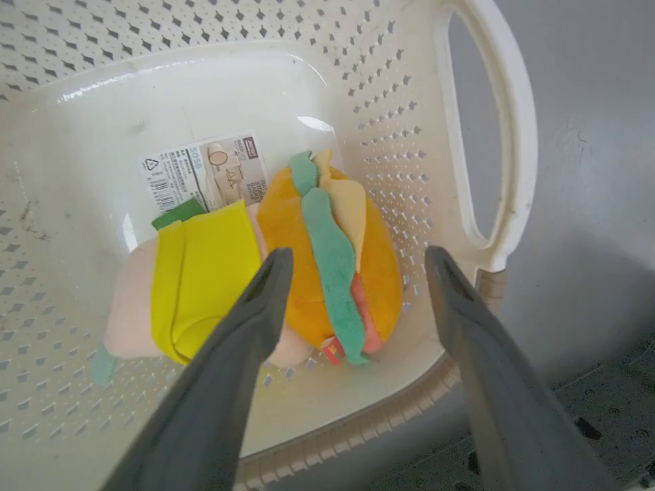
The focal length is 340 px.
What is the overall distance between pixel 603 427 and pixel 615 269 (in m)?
0.159

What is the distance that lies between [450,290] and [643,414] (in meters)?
0.349

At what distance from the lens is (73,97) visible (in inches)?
9.64

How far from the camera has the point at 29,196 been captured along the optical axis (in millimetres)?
258

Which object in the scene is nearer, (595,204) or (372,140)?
(372,140)

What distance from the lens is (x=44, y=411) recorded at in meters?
0.204

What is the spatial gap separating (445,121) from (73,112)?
10.17 inches

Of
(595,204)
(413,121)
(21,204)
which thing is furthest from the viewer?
(595,204)

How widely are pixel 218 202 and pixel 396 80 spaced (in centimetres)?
16.7

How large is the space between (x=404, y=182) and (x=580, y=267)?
26.0 centimetres

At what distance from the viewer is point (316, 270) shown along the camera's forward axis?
0.492 ft

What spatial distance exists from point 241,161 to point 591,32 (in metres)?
0.331

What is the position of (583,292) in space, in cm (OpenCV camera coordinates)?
(27.1, 5.1, 32.5)

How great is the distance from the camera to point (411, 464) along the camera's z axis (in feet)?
1.097

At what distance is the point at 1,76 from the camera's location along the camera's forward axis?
0.685ft

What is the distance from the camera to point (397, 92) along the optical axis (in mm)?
168

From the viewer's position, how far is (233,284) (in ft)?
0.560

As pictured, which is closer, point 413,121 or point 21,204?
point 413,121

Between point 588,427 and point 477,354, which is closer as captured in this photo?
point 477,354

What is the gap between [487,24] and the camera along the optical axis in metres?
0.099

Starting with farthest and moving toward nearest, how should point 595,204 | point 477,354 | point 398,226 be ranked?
1. point 595,204
2. point 398,226
3. point 477,354

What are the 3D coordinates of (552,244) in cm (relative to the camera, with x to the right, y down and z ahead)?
(22.5, -0.1, 31.1)

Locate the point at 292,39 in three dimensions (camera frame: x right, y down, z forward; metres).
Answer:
(-0.024, -0.140, 0.226)
